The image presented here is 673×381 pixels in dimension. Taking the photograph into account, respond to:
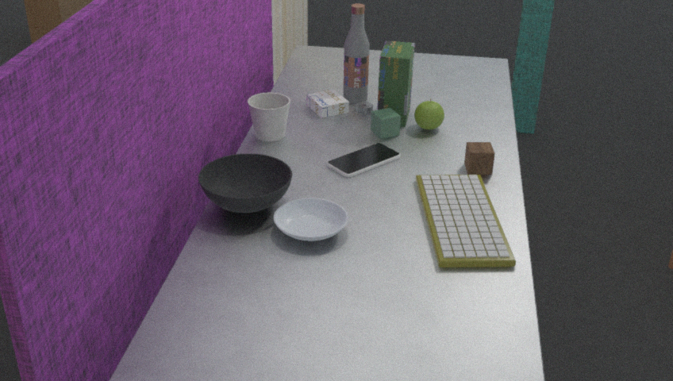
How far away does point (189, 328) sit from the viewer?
1.19 m

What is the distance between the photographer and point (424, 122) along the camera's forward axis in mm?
1771

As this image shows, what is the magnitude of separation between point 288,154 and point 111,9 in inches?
23.45

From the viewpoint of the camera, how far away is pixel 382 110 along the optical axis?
1772 mm

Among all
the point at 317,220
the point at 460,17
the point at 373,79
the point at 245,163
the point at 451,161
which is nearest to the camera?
the point at 317,220

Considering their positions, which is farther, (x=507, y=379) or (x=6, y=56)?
(x=6, y=56)

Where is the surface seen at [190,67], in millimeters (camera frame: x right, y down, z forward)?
(-287, -242, 1560)

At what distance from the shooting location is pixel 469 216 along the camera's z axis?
1449 millimetres

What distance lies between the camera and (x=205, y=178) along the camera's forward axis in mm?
1507

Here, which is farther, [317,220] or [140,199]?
[317,220]

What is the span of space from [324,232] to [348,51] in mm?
604

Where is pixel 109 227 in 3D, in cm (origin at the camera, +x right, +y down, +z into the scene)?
(-35.1, 5.7, 123.4)

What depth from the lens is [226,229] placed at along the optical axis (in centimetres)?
142.8

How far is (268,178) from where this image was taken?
155.1 cm

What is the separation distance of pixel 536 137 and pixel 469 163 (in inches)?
72.62

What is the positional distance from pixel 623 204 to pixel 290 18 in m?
1.40

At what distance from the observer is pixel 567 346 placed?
2.21 meters

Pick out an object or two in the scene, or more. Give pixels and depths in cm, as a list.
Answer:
- keyboard (463, 222): 143.0 cm
- block (385, 123): 174.2 cm
